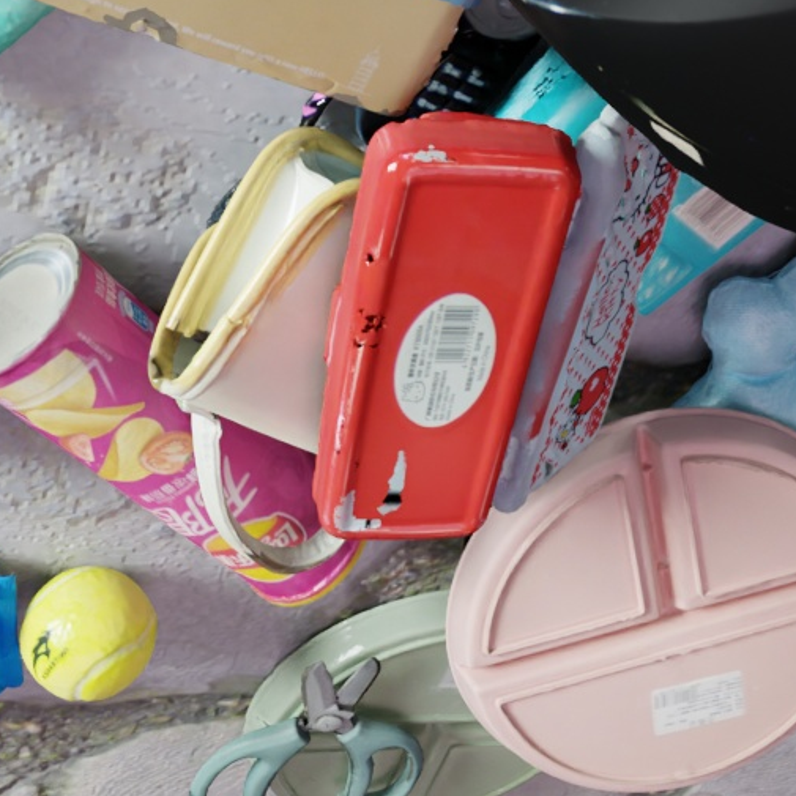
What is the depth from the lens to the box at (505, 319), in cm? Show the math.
Edges: (530, 122), (434, 538)
Real span parallel to the image plane ≈ 16.6 cm
Apparent span = √((530 - 434)² + (538 - 122)²) = 427 px
Focal length ≈ 1450 px
Distance from the camera = focal length · real span / apparent span = 1450 · 16.6 / 427 = 56.4 cm
